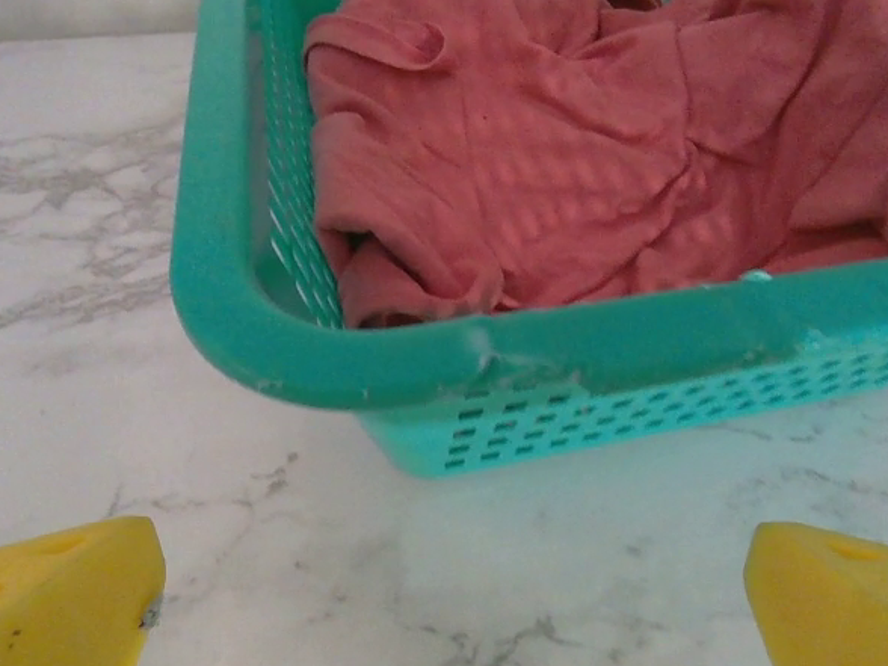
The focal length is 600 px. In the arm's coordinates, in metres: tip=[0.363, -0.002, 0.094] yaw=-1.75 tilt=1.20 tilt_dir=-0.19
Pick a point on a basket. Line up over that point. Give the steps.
Basket: at (420, 364)
Spot straight below the gripper: below the picture
Offset right in the picture ≈ -0.005 m
Offset up in the picture ≈ 0.017 m
Picture right, in the arm's axes = (cos(yaw), sin(yaw)) = (cos(-1.75), sin(-1.75)) = (-0.178, -0.984)
Picture up, in the arm's axes = (-sin(yaw), cos(yaw)) = (0.984, -0.178)
Move = offset right * picture right + offset up * picture up = -0.005 * (-0.178, -0.984) + 0.017 * (0.984, -0.178) = (0.018, 0.002) m
Goal = tip + move = (0.363, -0.002) + (0.018, 0.002) = (0.381, 0.000) m
Distance to move = sqrt(0.018^2 + 0.002^2) = 0.018 m
Lined up already (within 0.02 m)? 0.018 < 0.02, so yes
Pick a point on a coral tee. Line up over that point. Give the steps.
Coral tee: at (573, 136)
Spot straight below the gripper: below the picture
Offset right in the picture ≈ 0.054 m
Offset up in the picture ≈ 0.212 m
Picture right, in the arm's axes = (cos(yaw), sin(yaw)) = (cos(-1.75), sin(-1.75)) = (-0.178, -0.984)
Picture up, in the arm's axes = (-sin(yaw), cos(yaw)) = (0.984, -0.178)
Move = offset right * picture right + offset up * picture up = 0.054 * (-0.178, -0.984) + 0.212 * (0.984, -0.178) = (0.199, -0.091) m
Goal = tip + move = (0.363, -0.002) + (0.199, -0.091) = (0.562, -0.093) m
Distance to move = sqrt(0.199^2 + (-0.091)^2) = 0.219 m
Lined up already (within 0.02 m)? 0.219 >= 0.02, so no
